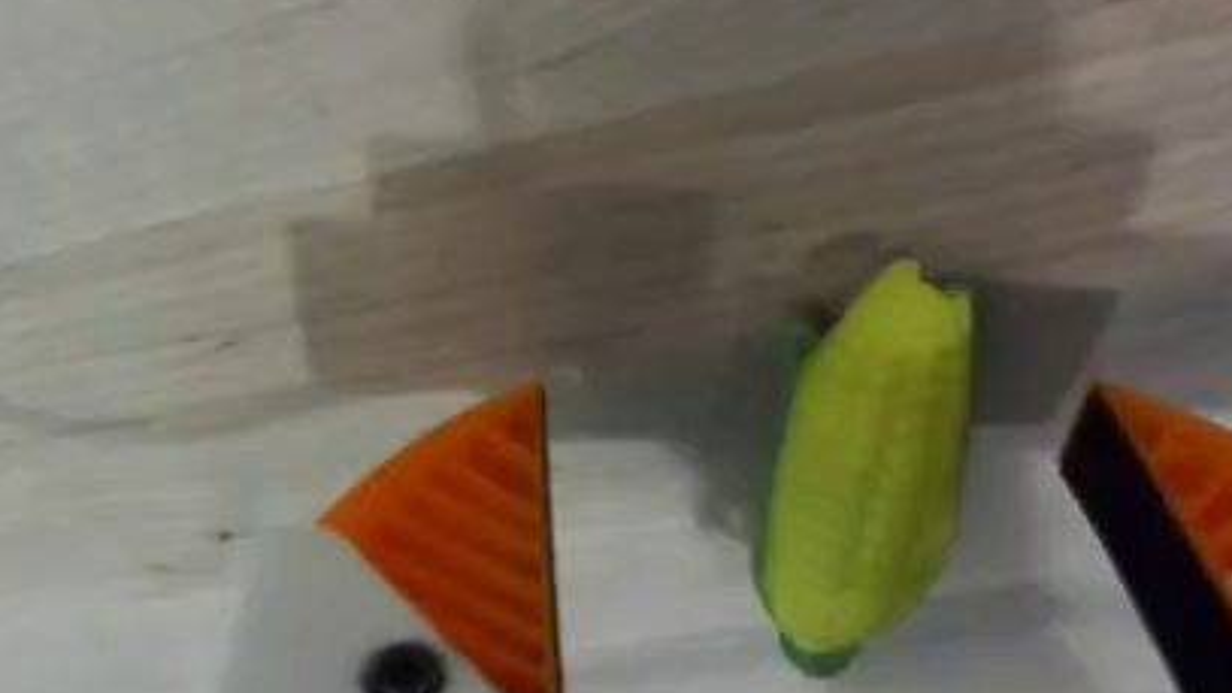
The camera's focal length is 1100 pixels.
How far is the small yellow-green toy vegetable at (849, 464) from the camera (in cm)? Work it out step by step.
Actual size: about 3.1 cm
Edges: (780, 452), (958, 485)
Apparent size = sqrt((958 - 780)^2 + (485 - 452)^2) = 181 px
Distance = focal length * actual size / apparent size = 1100 * 3.1 / 181 = 18.8 cm
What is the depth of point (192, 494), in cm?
22.5
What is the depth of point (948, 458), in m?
0.19
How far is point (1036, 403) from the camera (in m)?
0.21
